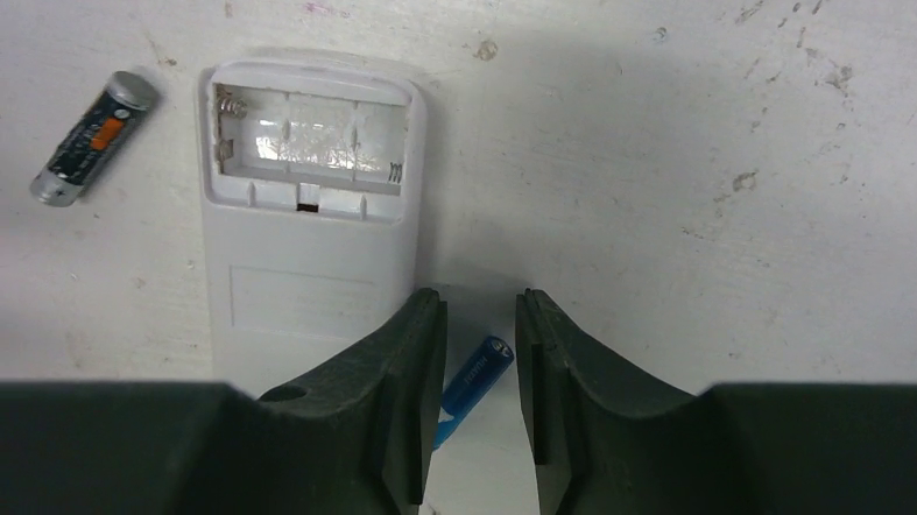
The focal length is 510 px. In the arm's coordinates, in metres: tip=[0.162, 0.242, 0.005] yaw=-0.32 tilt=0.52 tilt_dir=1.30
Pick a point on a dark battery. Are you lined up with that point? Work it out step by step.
Dark battery: pixel (91, 138)
Where the gripper would land: (480, 295)
Offset right in the picture ≈ -0.100 m
Offset up in the picture ≈ 0.047 m
Picture right, in the arm's axes = (cos(yaw), sin(yaw)) = (cos(-0.32), sin(-0.32)) = (0.949, -0.315)
Picture up, in the arm's axes = (-sin(yaw), cos(yaw)) = (0.315, 0.949)
Move = offset right * picture right + offset up * picture up = -0.100 * (0.949, -0.315) + 0.047 * (0.315, 0.949) = (-0.080, 0.076) m
Target = tip + move = (0.162, 0.242) + (-0.080, 0.076) = (0.082, 0.318) m
Distance to move = sqrt((-0.080)^2 + 0.076^2) = 0.110 m
Lined up (within 0.02 m)? 0.110 >= 0.02, so no
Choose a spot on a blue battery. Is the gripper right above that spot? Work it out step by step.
Blue battery: pixel (475, 379)
Where the gripper would land: (480, 295)
Offset right in the picture ≈ -0.001 m
Offset up in the picture ≈ -0.026 m
Picture right, in the arm's axes = (cos(yaw), sin(yaw)) = (cos(-0.32), sin(-0.32)) = (0.949, -0.315)
Picture up, in the arm's axes = (-sin(yaw), cos(yaw)) = (0.315, 0.949)
Move = offset right * picture right + offset up * picture up = -0.001 * (0.949, -0.315) + (-0.026) * (0.315, 0.949) = (-0.009, -0.024) m
Target = tip + move = (0.162, 0.242) + (-0.009, -0.024) = (0.153, 0.218) m
Distance to move = sqrt((-0.009)^2 + (-0.024)^2) = 0.026 m
Lined up (within 0.02 m)? 0.026 >= 0.02, so no
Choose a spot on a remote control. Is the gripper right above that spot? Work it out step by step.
Remote control: pixel (309, 272)
Where the gripper would land: (480, 295)
Offset right in the picture ≈ -0.043 m
Offset up in the picture ≈ 0.014 m
Picture right, in the arm's axes = (cos(yaw), sin(yaw)) = (cos(-0.32), sin(-0.32)) = (0.949, -0.315)
Picture up, in the arm's axes = (-sin(yaw), cos(yaw)) = (0.315, 0.949)
Move = offset right * picture right + offset up * picture up = -0.043 * (0.949, -0.315) + 0.014 * (0.315, 0.949) = (-0.036, 0.027) m
Target = tip + move = (0.162, 0.242) + (-0.036, 0.027) = (0.126, 0.269) m
Distance to move = sqrt((-0.036)^2 + 0.027^2) = 0.045 m
Lined up (within 0.02 m)? 0.045 >= 0.02, so no
